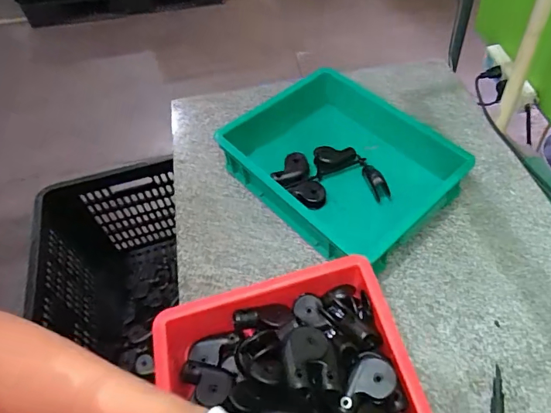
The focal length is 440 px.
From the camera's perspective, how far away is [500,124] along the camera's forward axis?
76.1 cm

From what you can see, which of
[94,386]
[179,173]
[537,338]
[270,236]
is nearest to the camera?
[94,386]

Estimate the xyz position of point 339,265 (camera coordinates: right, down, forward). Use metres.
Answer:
(0.082, 0.073, 0.559)

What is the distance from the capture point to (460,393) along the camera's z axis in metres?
0.533

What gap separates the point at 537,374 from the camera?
1.731ft

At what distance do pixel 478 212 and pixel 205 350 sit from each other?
0.441 meters

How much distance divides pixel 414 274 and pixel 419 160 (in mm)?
193

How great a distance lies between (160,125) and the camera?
2.167 metres

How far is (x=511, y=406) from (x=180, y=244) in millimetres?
495

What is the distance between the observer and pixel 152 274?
1.152m

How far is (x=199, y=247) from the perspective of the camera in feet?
2.284

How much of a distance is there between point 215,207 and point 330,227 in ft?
0.693

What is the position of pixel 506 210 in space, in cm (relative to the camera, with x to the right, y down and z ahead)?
(36.5, 0.8, 66.0)

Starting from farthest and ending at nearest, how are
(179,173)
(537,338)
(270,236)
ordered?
(179,173) > (270,236) > (537,338)

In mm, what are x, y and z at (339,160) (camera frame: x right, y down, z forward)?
(108, -78, 728)

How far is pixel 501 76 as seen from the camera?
0.815 metres

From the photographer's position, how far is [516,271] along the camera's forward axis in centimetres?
60.1

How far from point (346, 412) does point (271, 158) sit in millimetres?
490

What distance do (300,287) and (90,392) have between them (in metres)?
0.265

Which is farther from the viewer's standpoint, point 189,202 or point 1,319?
point 189,202

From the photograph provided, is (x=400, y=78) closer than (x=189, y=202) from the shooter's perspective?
No

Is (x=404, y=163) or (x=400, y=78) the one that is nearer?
(x=404, y=163)

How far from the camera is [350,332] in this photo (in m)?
0.510
